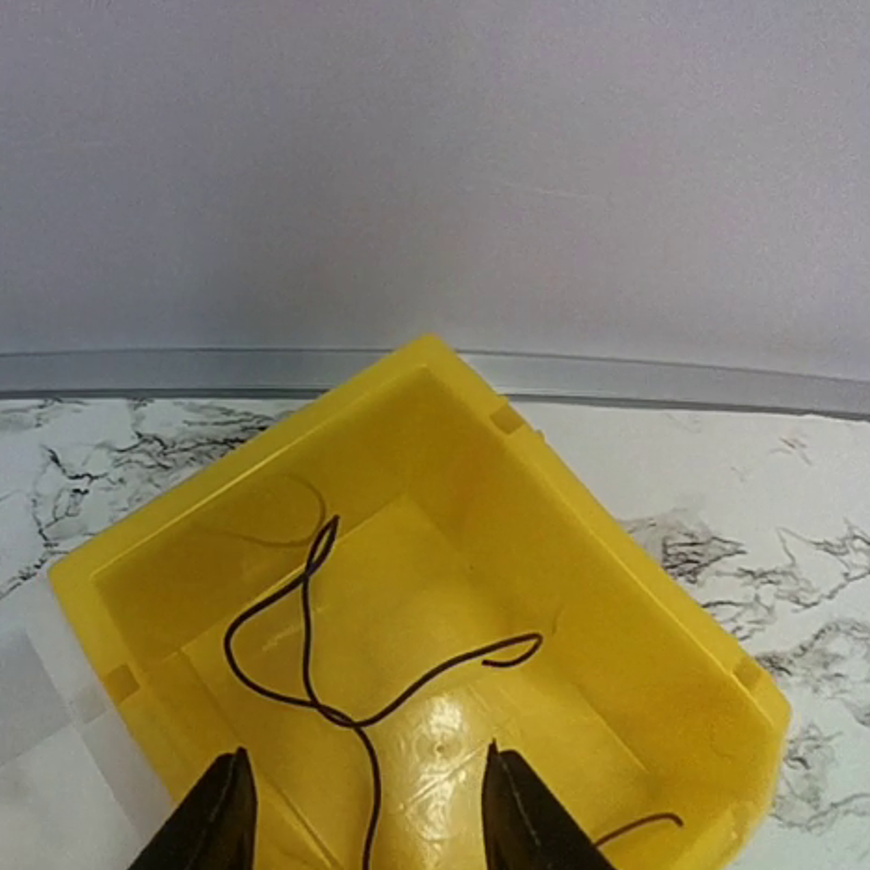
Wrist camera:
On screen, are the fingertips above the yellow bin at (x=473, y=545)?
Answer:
No.
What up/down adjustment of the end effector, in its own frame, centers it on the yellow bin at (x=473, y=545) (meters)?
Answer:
The up/down offset of the yellow bin at (x=473, y=545) from the tool axis, in the gripper's frame, is 0.022 meters down.
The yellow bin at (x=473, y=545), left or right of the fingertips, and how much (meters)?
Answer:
Roughly 0.034 meters right for the yellow bin at (x=473, y=545).
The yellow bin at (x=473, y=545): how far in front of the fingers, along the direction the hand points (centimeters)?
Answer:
10.7 centimeters.
